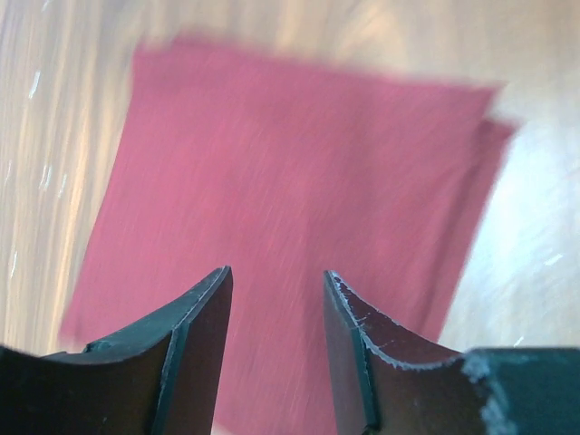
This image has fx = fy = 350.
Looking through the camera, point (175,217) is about two hundred sixty-six millimetres away.
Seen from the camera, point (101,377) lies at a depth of forty-seven millimetres.
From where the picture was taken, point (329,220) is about two hundred twenty-eight millimetres away.
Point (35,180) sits three hundred fifteen millimetres from the camera.
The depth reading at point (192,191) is two hundred sixty-three millimetres.
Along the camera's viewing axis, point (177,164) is two hundred seventy-one millimetres out.
